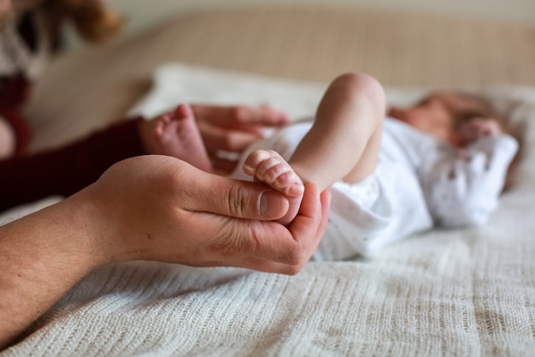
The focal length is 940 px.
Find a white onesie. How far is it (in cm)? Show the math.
Pixel: (405, 187)
Endpoints: (233, 177), (502, 177)
Size in pixels = 502 - 233 = 269 px
Actual size ≈ 25.0 cm
Depth = focal length × actual size / size in pixels = 940 × 25.0 / 269 = 87.4 cm
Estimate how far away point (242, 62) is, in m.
1.26
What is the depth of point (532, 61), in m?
1.23
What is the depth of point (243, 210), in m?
0.64
